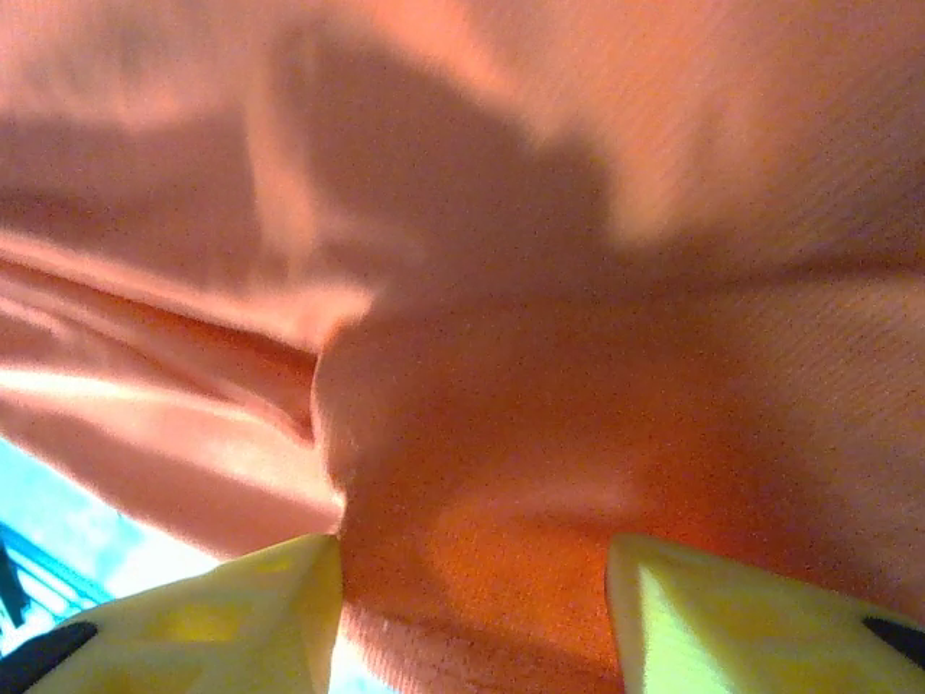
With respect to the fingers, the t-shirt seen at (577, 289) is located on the right.
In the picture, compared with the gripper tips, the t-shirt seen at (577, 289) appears higher.
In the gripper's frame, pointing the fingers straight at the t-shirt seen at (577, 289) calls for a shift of 1.7 cm right and 4.1 cm up.
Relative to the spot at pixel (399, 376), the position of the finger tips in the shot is lower.
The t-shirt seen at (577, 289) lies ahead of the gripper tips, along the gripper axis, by 1.8 cm.
